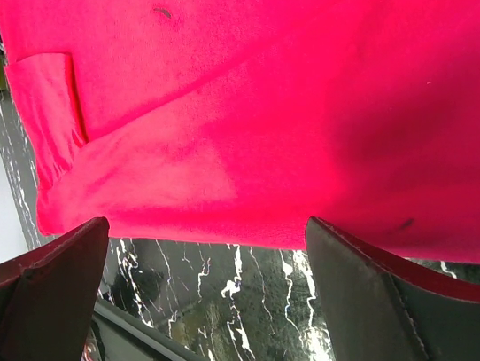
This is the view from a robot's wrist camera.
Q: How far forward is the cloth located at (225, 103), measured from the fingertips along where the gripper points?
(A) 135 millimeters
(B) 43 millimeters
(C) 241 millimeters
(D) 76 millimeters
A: (D)
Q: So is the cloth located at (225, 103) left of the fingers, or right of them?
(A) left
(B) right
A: (B)
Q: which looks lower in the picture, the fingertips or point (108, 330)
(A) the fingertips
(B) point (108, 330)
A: (B)
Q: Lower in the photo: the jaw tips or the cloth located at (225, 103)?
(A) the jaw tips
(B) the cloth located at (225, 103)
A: (A)
